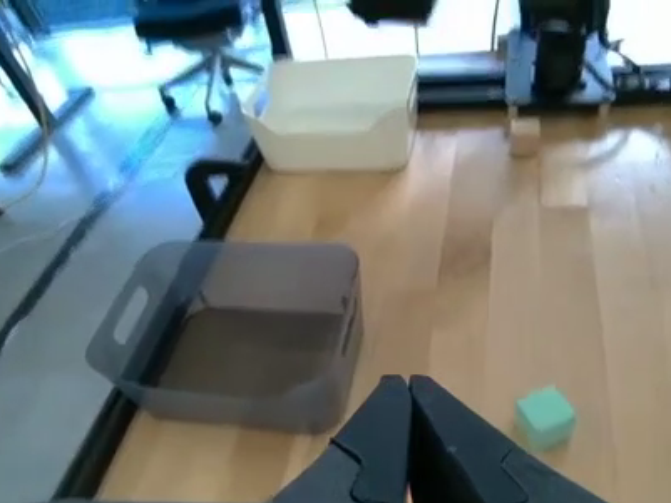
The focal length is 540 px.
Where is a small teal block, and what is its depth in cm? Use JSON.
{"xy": [544, 410], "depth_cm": 38.1}
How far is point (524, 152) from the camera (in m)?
0.628
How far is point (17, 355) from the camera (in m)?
1.853
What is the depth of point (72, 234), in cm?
229.4
